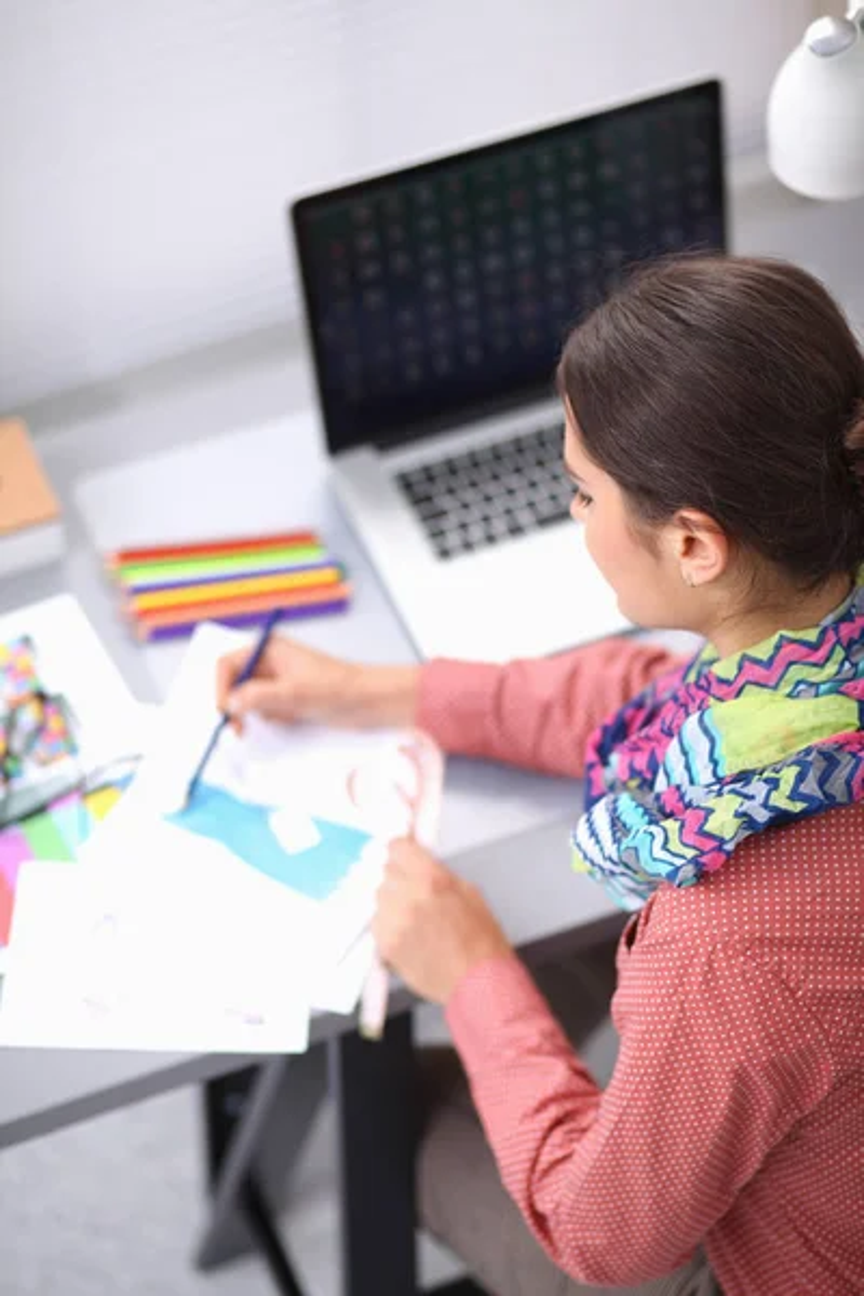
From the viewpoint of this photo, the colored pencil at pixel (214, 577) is 1.93 metres away.
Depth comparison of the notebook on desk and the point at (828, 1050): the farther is the notebook on desk.
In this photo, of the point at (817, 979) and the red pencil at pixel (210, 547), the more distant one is the red pencil at pixel (210, 547).
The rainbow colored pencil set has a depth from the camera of 1.93 metres.
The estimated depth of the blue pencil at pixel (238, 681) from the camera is 1.85 metres.
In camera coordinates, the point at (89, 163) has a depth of 2.03 metres.
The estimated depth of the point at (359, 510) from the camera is 1.98 metres.
